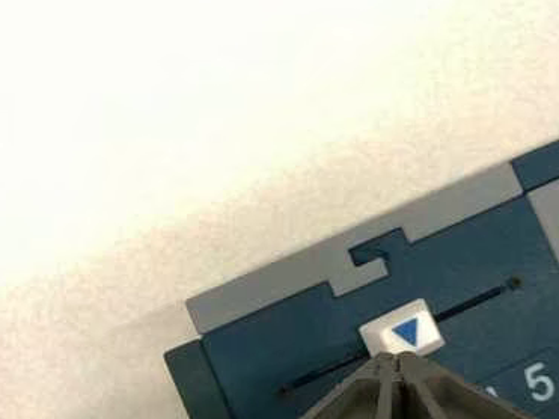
Looking at this photo, what's the depth of the point at (112, 291)?
Answer:
26.0 cm
Tell me how far into the scene the point at (106, 326) sits, measured from the camera.
Answer:
25.8 cm
is the point at (543, 159) nearer to camera compared to the point at (338, 151)
Reply YES or NO.
Answer:
YES
Is the point at (479, 77) more than 50 cm from where the picture was taken? Reply YES or NO.
Answer:
NO
Could you tell me how far apart the point at (543, 159) and the point at (431, 118) really are?
Answer:
9.6 cm
